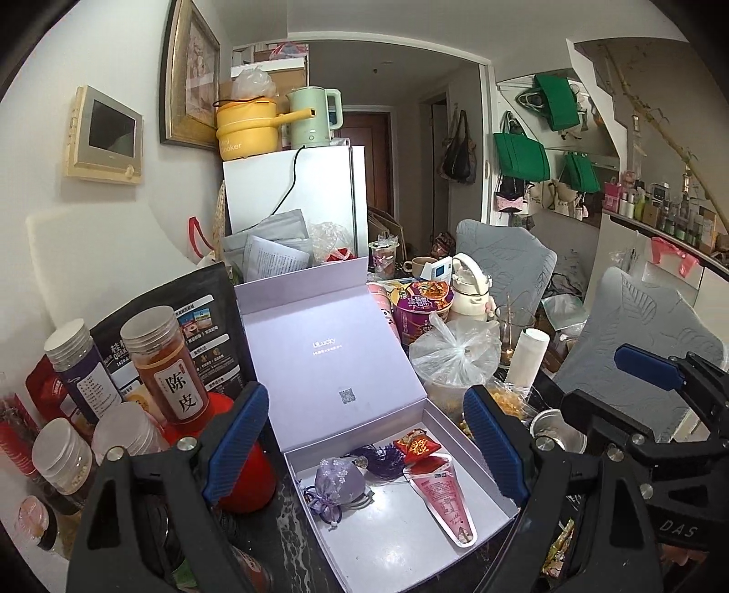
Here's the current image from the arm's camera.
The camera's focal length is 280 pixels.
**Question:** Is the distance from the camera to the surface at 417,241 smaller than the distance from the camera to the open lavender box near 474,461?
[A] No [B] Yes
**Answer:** [A]

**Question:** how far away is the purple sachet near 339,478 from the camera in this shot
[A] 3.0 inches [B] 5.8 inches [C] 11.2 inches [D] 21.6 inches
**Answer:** [C]

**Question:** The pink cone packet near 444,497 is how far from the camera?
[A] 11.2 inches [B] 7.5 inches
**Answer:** [A]

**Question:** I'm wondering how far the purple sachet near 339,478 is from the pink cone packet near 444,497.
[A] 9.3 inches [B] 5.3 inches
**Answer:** [B]

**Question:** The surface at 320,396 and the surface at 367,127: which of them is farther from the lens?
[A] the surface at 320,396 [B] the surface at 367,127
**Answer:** [B]

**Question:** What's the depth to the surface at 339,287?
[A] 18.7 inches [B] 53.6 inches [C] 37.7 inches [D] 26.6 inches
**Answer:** [A]

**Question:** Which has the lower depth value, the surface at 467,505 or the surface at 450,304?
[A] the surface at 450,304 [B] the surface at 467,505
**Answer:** [B]

